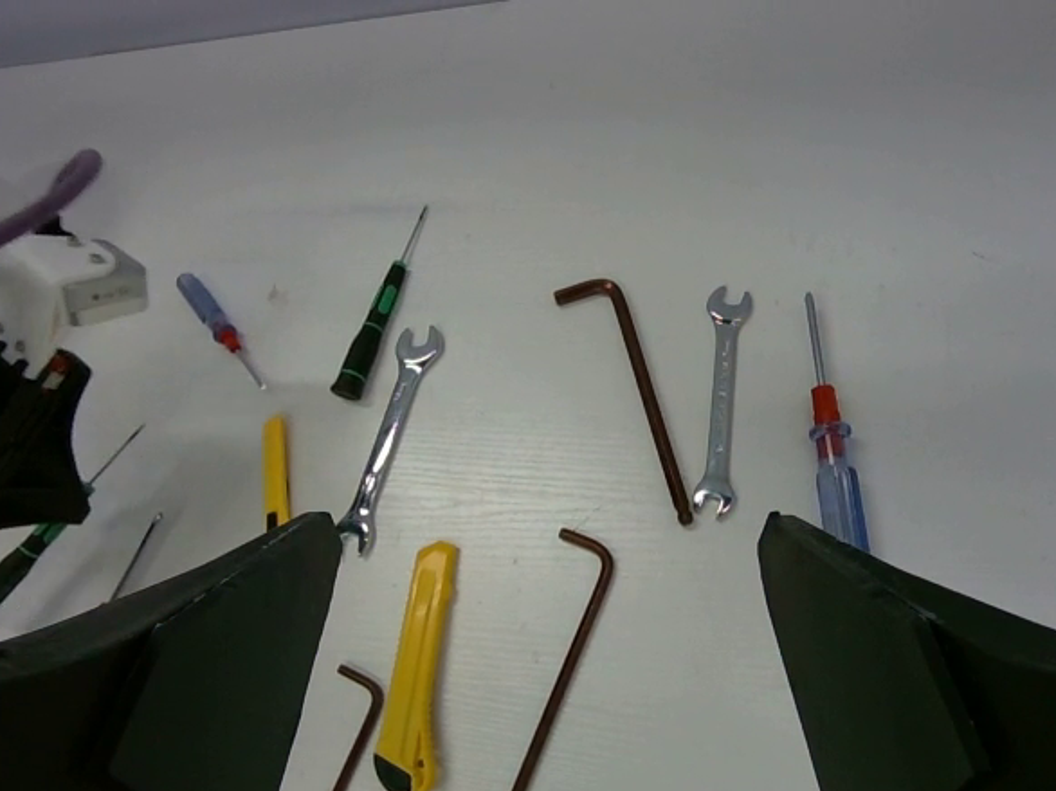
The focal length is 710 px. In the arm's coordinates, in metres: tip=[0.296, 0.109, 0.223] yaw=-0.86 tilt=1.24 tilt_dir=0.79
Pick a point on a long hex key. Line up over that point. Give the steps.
Long hex key: at (568, 536)
Where the gripper would land: (653, 635)
Offset right in the image ~ -0.041 m
Offset up in the image ~ 0.052 m
Image right, in the arm's axes = (cos(yaw), sin(yaw)) = (cos(-0.86), sin(-0.86)) = (0.652, -0.758)
Image up, in the arm's axes = (-sin(yaw), cos(yaw)) = (0.758, 0.652)
Move = offset right * image right + offset up * image up = -0.041 * (0.652, -0.758) + 0.052 * (0.758, 0.652) = (0.013, 0.065) m
Target = tip + move = (0.296, 0.109) + (0.013, 0.065) = (0.309, 0.174) m
Distance to move = sqrt(0.013**2 + 0.065**2) = 0.066 m
Lined up before the move (within 0.02 m)? 0.066 >= 0.02, so no
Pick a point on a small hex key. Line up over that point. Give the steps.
Small hex key: at (352, 674)
Where the gripper would land: (653, 635)
Offset right in the image ~ -0.160 m
Offset up in the image ~ -0.017 m
Image right, in the arm's axes = (cos(yaw), sin(yaw)) = (cos(-0.86), sin(-0.86)) = (0.652, -0.758)
Image up, in the arm's axes = (-sin(yaw), cos(yaw)) = (0.758, 0.652)
Move = offset right * image right + offset up * image up = -0.160 * (0.652, -0.758) + (-0.017) * (0.758, 0.652) = (-0.117, 0.110) m
Target = tip + move = (0.296, 0.109) + (-0.117, 0.110) = (0.179, 0.219) m
Distance to move = sqrt((-0.117)**2 + 0.110**2) = 0.161 m
Lined up before the move (within 0.02 m)? 0.161 >= 0.02, so no
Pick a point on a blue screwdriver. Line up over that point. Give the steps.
Blue screwdriver: at (840, 494)
Where the gripper would land: (653, 635)
Offset right in the image ~ 0.093 m
Offset up in the image ~ 0.061 m
Image right, in the arm's axes = (cos(yaw), sin(yaw)) = (cos(-0.86), sin(-0.86)) = (0.652, -0.758)
Image up, in the arm's axes = (-sin(yaw), cos(yaw)) = (0.758, 0.652)
Move = offset right * image right + offset up * image up = 0.093 * (0.652, -0.758) + 0.061 * (0.758, 0.652) = (0.107, -0.031) m
Target = tip + move = (0.296, 0.109) + (0.107, -0.031) = (0.403, 0.078) m
Distance to move = sqrt(0.107**2 + (-0.031)**2) = 0.111 m
Lined up before the move (within 0.02 m)? 0.111 >= 0.02, so no
